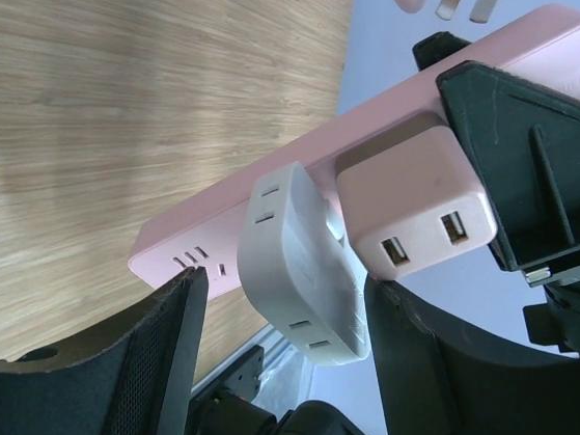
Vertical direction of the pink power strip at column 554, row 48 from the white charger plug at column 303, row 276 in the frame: up
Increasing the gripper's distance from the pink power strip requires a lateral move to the left.
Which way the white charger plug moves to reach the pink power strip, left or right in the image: right.
